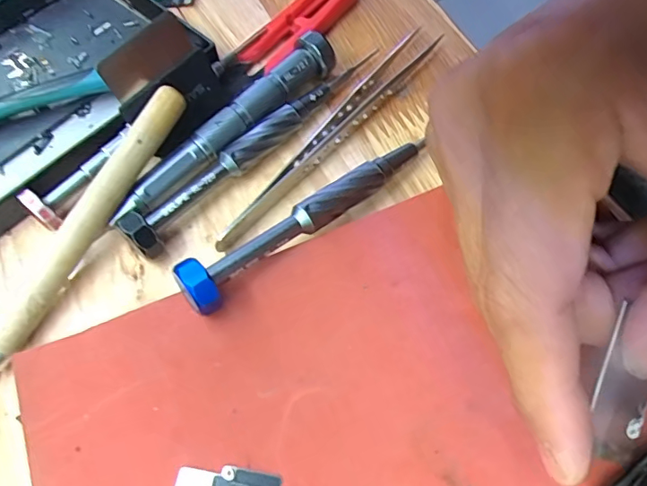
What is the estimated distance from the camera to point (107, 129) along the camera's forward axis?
0.184 meters

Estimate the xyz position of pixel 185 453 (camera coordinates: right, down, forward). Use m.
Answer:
(-0.038, 0.059, 0.139)

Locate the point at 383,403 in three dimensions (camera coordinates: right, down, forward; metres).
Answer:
(0.017, 0.046, 0.144)

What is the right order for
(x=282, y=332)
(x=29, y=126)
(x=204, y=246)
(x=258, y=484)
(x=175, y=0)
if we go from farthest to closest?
(x=175, y=0) → (x=29, y=126) → (x=204, y=246) → (x=282, y=332) → (x=258, y=484)

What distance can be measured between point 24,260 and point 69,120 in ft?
0.205

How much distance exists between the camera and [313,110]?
7.84 inches

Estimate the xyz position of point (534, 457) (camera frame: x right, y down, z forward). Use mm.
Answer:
(57, 58, 135)

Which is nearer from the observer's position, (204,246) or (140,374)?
(140,374)

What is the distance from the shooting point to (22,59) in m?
0.217

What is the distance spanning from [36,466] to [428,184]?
0.155 metres

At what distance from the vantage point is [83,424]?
0.143 m

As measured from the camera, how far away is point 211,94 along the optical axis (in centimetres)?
19.9

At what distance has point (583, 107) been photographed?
0.302 ft

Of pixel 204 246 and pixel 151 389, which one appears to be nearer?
pixel 151 389

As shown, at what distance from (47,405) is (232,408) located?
5.4 centimetres

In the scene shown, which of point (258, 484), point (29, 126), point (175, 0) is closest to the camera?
point (258, 484)

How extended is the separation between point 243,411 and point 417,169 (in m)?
0.107

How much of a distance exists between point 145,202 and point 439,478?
13.0cm

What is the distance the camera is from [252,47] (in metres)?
0.213

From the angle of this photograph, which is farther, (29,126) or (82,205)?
(29,126)

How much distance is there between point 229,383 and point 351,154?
97mm

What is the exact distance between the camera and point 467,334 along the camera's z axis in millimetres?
152

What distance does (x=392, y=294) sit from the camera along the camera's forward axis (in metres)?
0.159
